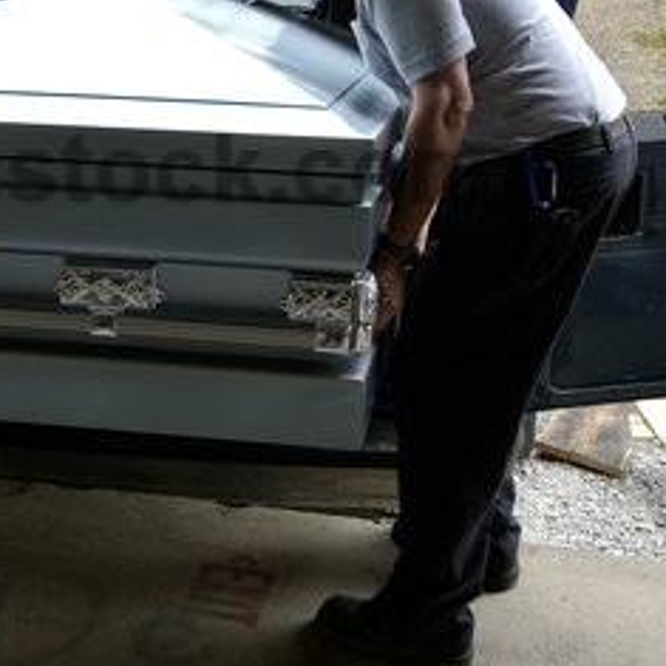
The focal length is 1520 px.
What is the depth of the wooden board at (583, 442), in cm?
430.1
